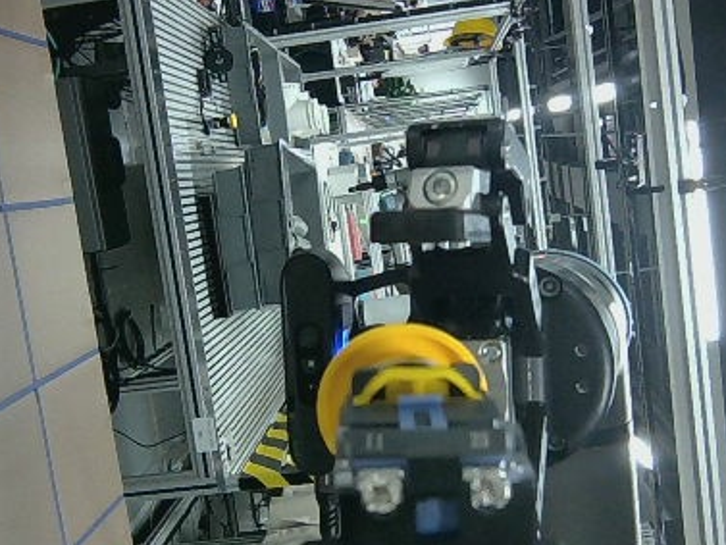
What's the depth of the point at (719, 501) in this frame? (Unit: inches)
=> Its depth is about 60.9 inches.
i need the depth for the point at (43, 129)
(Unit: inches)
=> Its depth is about 51.7 inches.
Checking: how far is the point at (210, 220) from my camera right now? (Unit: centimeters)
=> About 221.1 centimeters from the camera.
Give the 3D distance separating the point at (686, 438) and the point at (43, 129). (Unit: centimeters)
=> Around 116.6 centimeters.
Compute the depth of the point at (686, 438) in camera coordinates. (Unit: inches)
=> The point at (686, 438) sits about 60.8 inches away.
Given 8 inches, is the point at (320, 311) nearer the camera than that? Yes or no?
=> no
